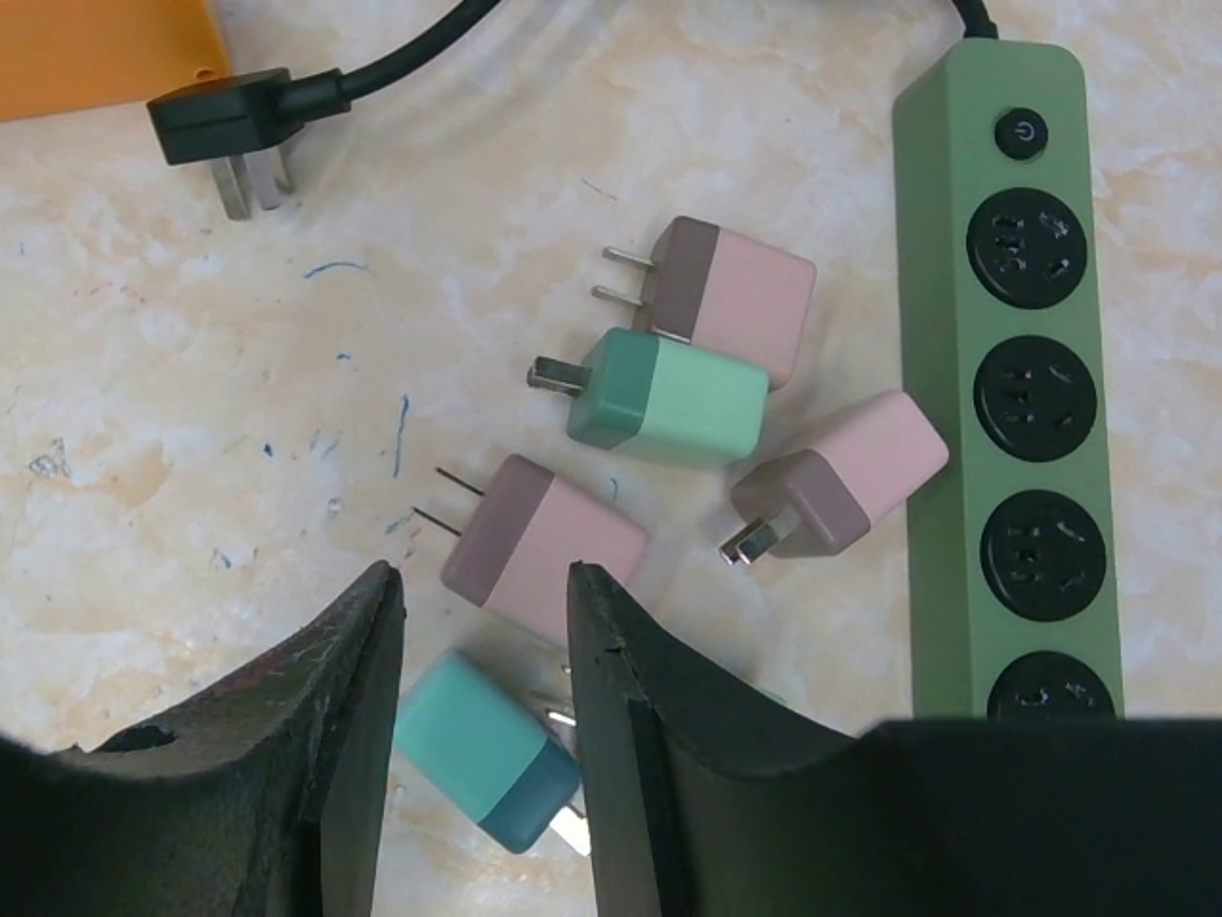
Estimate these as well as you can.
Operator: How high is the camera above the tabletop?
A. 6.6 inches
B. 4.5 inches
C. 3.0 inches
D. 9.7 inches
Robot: D
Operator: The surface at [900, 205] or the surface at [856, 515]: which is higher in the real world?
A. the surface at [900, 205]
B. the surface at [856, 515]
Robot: B
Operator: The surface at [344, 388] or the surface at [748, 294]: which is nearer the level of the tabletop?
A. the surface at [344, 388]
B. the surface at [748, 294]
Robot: A
